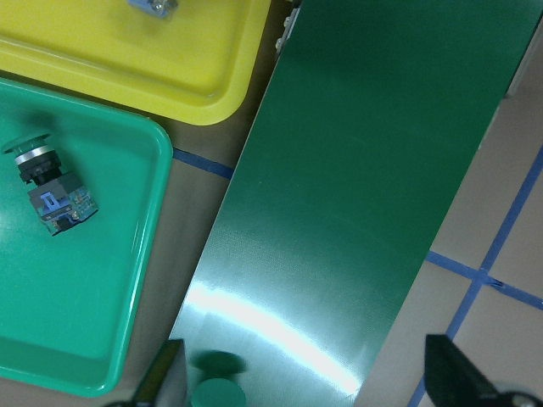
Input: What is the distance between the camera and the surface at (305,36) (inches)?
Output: 10.2
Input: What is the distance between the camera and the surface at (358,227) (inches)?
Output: 11.1
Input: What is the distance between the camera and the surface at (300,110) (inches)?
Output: 10.5
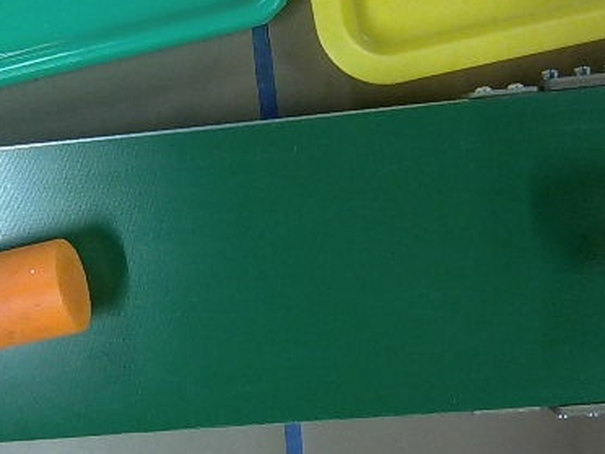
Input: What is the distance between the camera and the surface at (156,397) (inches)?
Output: 14.6
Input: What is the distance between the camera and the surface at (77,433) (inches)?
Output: 14.6
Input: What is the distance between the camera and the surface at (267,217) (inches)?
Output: 14.5
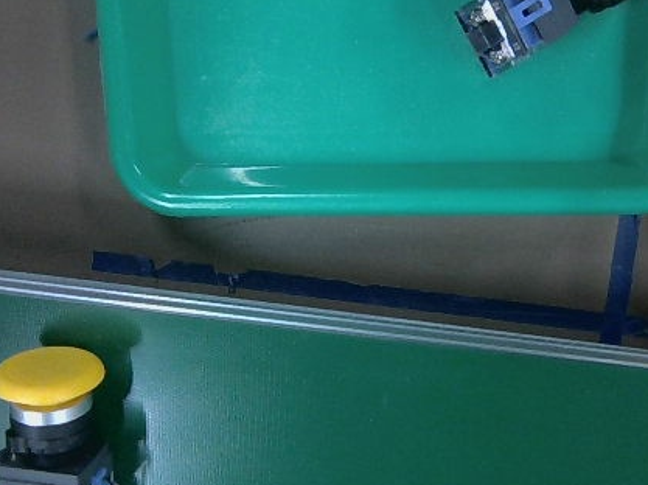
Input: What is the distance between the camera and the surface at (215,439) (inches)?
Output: 11.4
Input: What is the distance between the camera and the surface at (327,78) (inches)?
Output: 12.7
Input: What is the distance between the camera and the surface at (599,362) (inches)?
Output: 10.3
